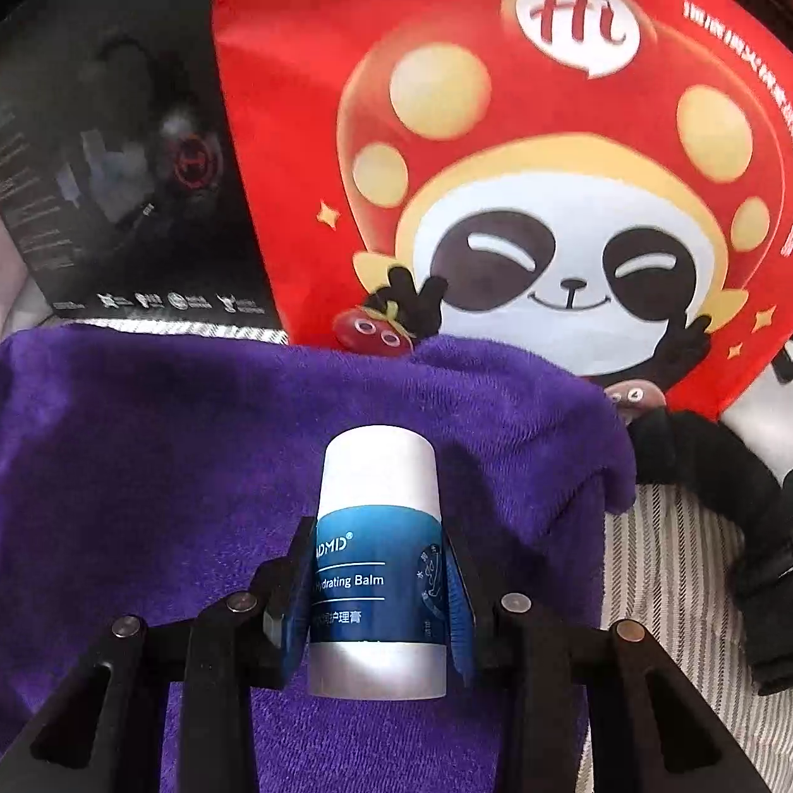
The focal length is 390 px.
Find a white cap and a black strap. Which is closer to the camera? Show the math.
White cap: at (376, 463), depth ≈ 10.4 cm
Black strap: at (681, 448), depth ≈ 12.8 cm
Compare the depths: 10.4 < 12.8
Answer: white cap
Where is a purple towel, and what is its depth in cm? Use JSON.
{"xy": [112, 472], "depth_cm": 14.7}
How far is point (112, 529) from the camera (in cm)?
13.4
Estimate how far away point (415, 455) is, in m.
0.109
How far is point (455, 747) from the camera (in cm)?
9.3
